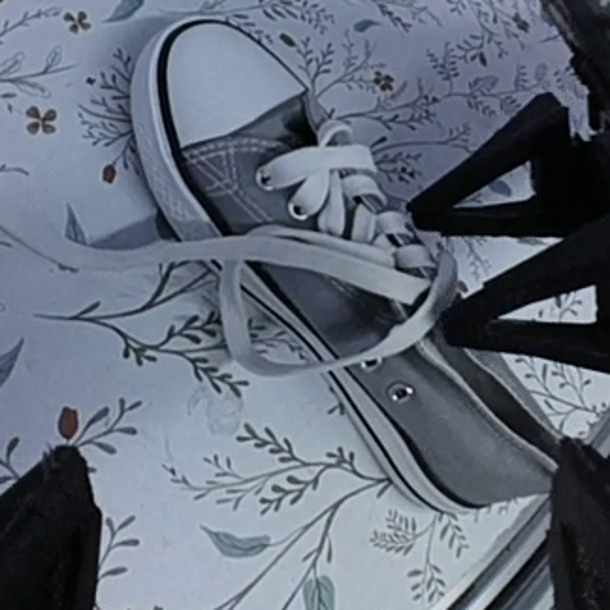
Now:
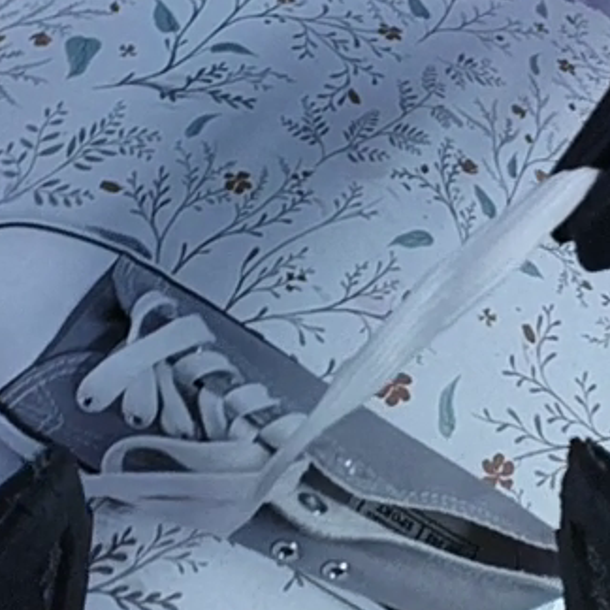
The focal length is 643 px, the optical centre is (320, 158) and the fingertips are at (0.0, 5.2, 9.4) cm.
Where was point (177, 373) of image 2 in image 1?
[344, 185]
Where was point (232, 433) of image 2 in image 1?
[376, 244]
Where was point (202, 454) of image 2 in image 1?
[345, 248]
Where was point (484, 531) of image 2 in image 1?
[516, 406]
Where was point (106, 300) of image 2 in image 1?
[293, 114]
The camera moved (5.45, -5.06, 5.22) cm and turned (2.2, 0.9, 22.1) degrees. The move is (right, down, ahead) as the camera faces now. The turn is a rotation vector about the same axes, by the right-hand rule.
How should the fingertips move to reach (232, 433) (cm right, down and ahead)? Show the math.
Same point in image 1: (376, 244)
Lens distortion: too large to triangulate
Depth ≈ 17.8 cm
Right of the camera ≈ -2.6 cm
Down from the camera ≈ 8.2 cm
Offset = (right, down, depth) - fingertips = (-2.6, 8.2, 17.8) - (0.0, 5.2, 9.4) = (-2.6, 3.0, 8.4) cm
Would closing now pinch that exact spot? no
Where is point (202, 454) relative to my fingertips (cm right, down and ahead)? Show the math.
Same point in image 1: (345, 248)
Lens distortion: too large to triangulate
Depth ≈ 17.2 cm
Right of the camera ≈ -3.4 cm
Down from the camera ≈ 8.6 cm
Offset = (right, down, depth) - fingertips = (-3.4, 8.6, 17.2) - (0.0, 5.2, 9.4) = (-3.4, 3.4, 7.8) cm
Would closing now pinch that exact spot? no
